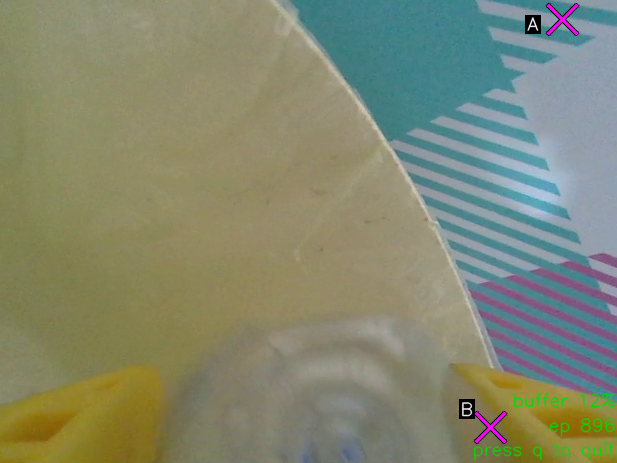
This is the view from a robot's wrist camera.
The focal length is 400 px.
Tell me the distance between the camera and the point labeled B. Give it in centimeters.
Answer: 7.3
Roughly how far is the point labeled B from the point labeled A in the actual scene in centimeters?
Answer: 16.1
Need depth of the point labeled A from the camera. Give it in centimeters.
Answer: 15.8
